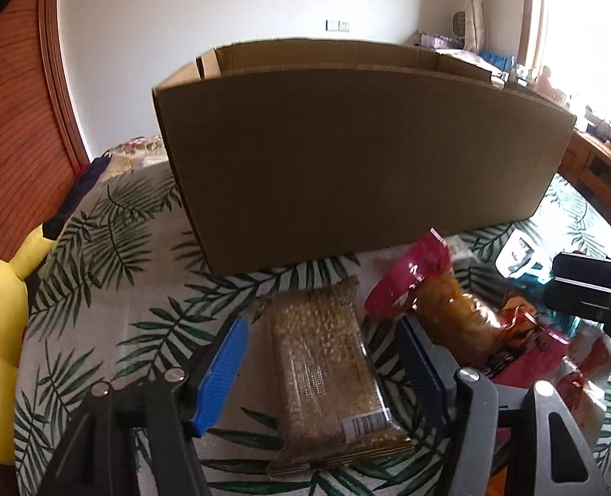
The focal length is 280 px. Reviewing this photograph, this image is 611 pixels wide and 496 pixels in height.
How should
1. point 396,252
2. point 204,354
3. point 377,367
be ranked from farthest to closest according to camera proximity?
point 396,252
point 377,367
point 204,354

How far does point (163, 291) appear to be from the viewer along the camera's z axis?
0.17 m

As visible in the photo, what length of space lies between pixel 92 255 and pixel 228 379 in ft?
0.64

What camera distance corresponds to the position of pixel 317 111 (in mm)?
107

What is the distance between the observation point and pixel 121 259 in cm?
18.9

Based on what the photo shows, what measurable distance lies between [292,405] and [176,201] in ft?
0.69

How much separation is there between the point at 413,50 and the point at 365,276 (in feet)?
1.03

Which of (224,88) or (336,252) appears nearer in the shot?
(224,88)

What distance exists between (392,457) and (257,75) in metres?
0.17

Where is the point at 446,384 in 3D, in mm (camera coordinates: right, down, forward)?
(40, 40, 65)

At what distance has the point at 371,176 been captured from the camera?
0.14 m

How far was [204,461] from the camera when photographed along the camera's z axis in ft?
0.32

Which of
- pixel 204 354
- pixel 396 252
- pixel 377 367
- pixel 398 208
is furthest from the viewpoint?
pixel 396 252

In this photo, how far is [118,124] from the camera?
1.49 metres

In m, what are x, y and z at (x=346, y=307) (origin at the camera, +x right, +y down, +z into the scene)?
(0.020, 0.030, 0.136)

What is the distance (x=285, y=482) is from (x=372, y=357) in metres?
0.08

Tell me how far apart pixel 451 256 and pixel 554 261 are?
0.08 meters

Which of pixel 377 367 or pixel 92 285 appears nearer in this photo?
pixel 377 367

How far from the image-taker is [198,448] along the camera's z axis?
101mm

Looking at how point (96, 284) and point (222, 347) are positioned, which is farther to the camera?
point (96, 284)

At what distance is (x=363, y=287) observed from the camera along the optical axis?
16.9 cm

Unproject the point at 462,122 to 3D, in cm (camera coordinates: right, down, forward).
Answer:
(8.4, -6.8, 12.1)

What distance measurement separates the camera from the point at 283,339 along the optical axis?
12.4 cm
